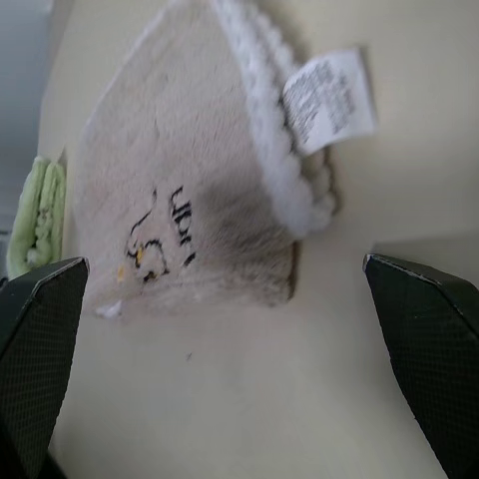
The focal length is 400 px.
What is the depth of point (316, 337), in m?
0.110
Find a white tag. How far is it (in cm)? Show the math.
Position in the image: (328, 98)
Endpoints: (291, 112), (370, 87)
Size in pixels = sqrt((370 - 291)^2 + (112 - 87)^2) = 83 px
Actual size: about 2.2 cm
Distance = focal length * actual size / size in pixels = 400 * 2.2 / 83 = 10.6 cm
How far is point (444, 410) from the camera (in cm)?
7.0
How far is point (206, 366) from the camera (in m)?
0.154
